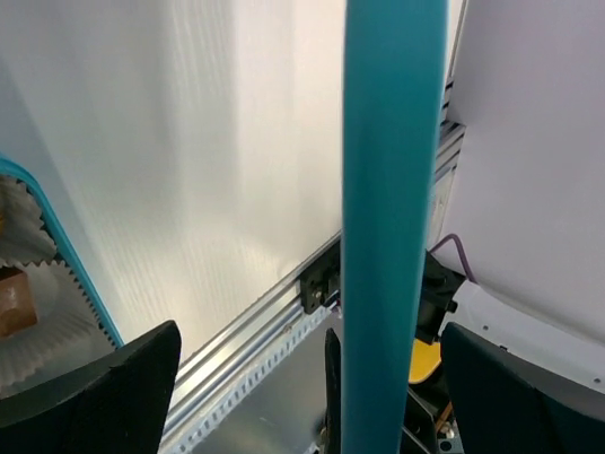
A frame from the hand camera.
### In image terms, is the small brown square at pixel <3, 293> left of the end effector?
Yes.

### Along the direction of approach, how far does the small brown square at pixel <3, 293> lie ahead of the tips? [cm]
Approx. 5.2 centimeters.

